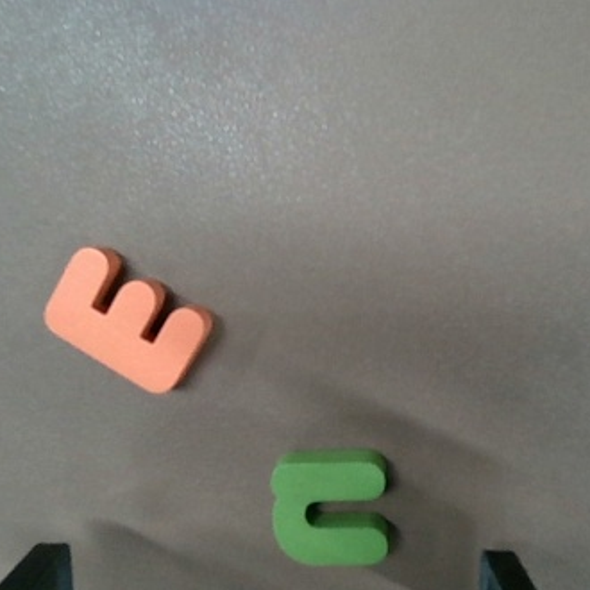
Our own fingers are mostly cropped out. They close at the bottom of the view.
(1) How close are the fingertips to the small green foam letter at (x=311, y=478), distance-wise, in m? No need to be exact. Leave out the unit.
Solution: 0.03
